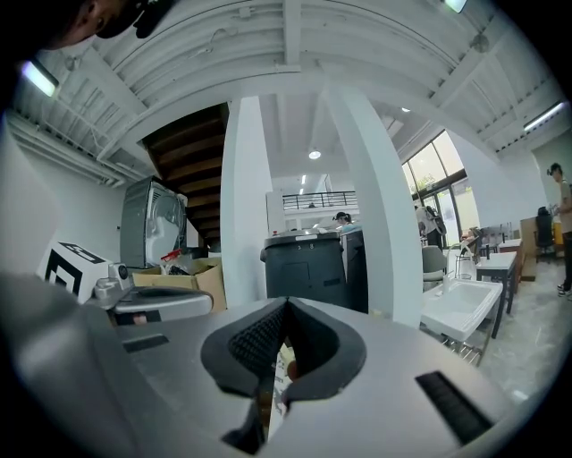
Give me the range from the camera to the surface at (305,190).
630.4 cm
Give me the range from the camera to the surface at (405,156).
429.1 cm
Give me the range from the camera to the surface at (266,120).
378.5 cm
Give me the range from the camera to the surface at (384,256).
55.8 cm
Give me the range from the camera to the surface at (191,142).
133.2 cm
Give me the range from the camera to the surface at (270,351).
7.5 cm
